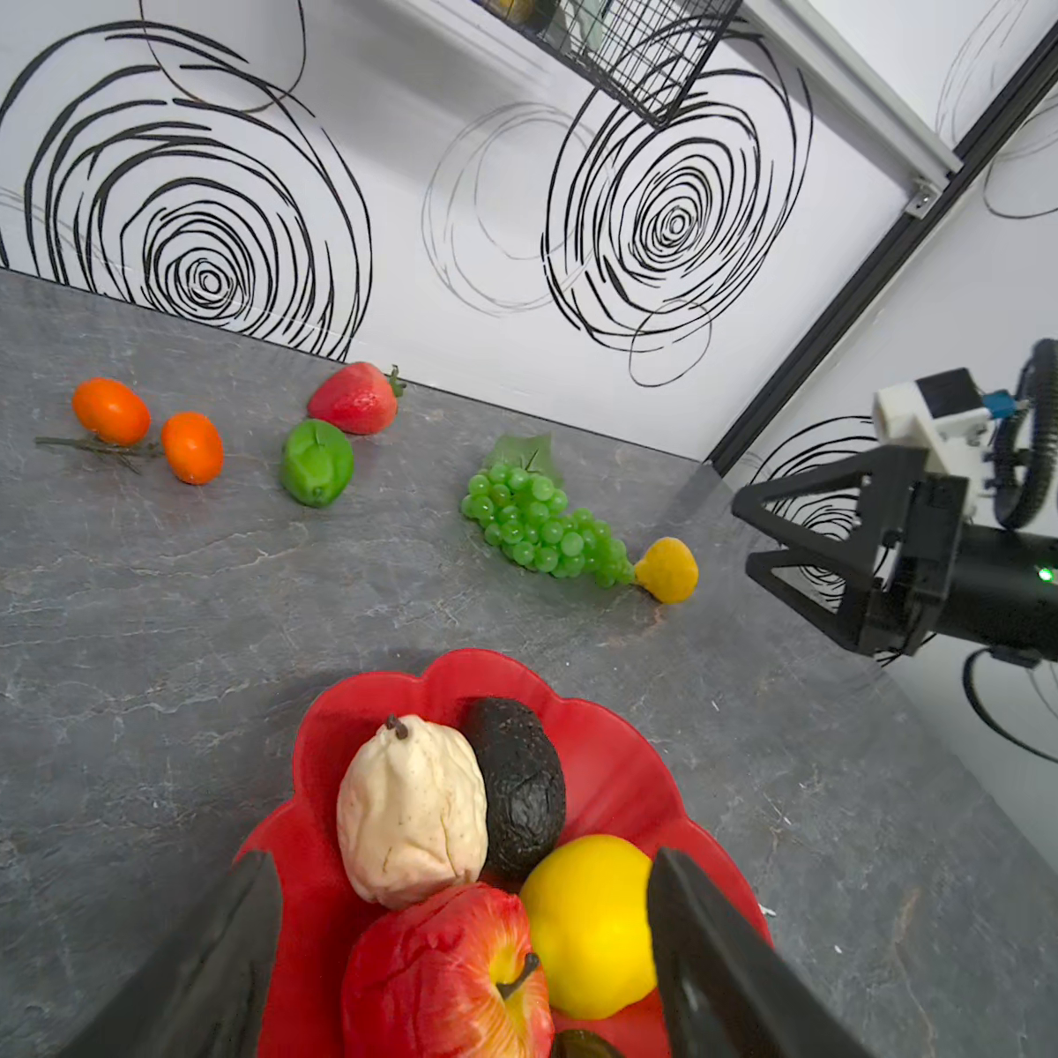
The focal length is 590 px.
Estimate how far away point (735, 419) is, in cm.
91.4
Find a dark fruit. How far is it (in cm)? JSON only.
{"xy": [503, 729], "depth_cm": 29.8}
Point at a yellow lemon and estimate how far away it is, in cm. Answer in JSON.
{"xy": [586, 887], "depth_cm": 25.2}
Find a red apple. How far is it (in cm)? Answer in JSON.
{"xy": [445, 986], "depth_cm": 19.2}
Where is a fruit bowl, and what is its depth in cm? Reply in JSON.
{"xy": [622, 787], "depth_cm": 33.6}
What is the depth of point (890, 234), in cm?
76.2
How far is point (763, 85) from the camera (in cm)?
60.1
